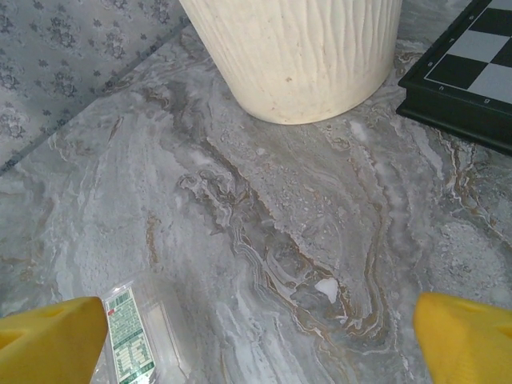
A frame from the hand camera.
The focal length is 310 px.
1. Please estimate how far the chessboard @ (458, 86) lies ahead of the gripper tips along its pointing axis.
Something like 23.6 centimeters.
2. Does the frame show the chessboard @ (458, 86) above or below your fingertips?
In the frame, the chessboard @ (458, 86) is above the fingertips.
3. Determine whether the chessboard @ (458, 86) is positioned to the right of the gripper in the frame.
yes
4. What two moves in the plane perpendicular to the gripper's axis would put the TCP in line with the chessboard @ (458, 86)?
Move the gripper 18.9 centimeters right and 3.8 centimeters up.
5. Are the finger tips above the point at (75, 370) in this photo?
Yes.
